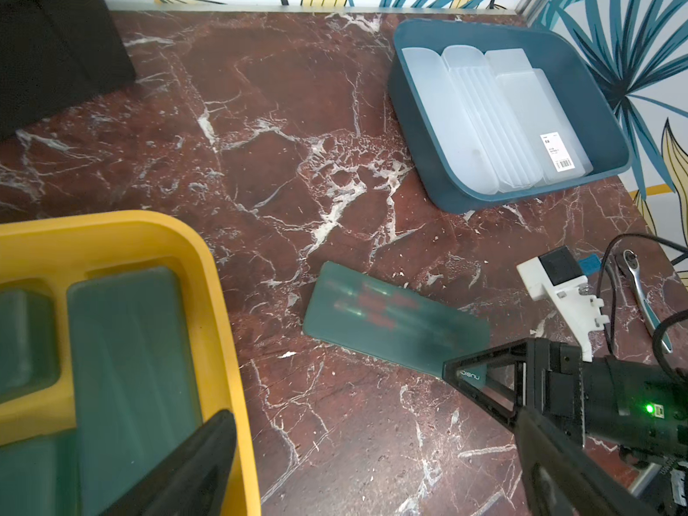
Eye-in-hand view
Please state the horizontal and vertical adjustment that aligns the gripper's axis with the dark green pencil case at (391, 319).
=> Right by 17 millimetres; down by 104 millimetres
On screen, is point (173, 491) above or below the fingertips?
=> Below
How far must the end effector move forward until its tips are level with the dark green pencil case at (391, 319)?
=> 177 millimetres
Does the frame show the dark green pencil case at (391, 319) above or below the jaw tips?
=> Above
